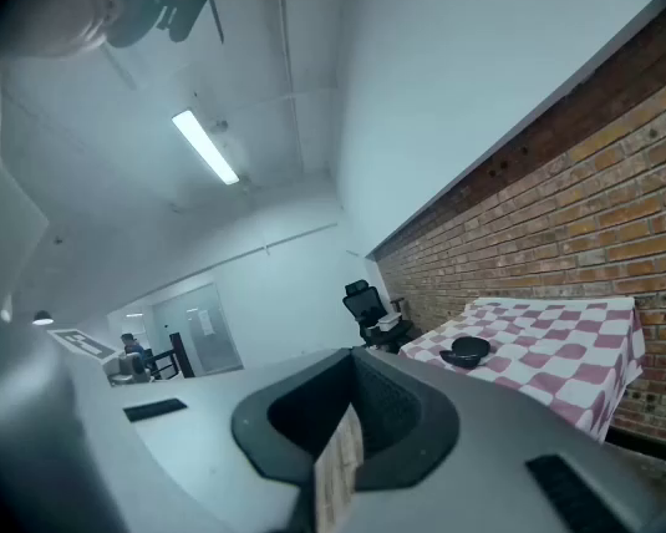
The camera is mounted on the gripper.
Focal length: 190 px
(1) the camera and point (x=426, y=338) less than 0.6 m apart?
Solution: Nope.
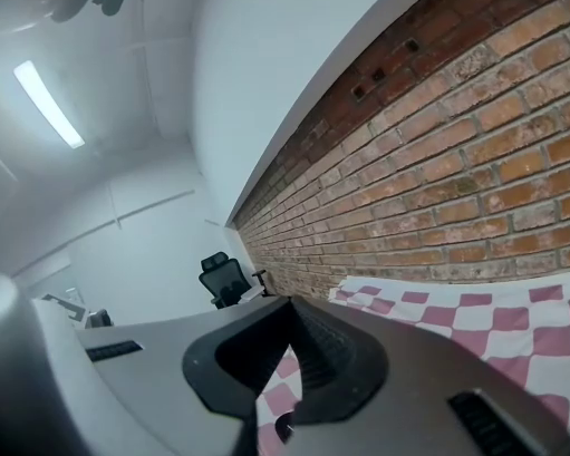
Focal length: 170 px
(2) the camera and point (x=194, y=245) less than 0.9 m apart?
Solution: Nope.
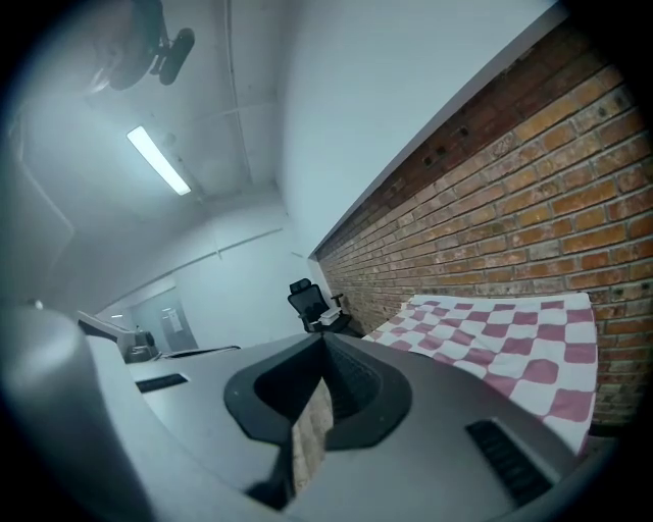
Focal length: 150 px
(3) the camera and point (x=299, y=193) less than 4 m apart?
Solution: Yep.
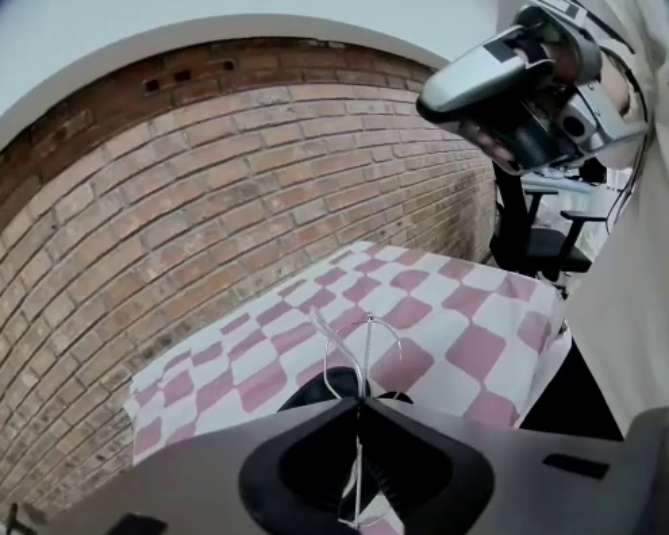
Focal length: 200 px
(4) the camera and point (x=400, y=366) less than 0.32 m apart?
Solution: Yep.
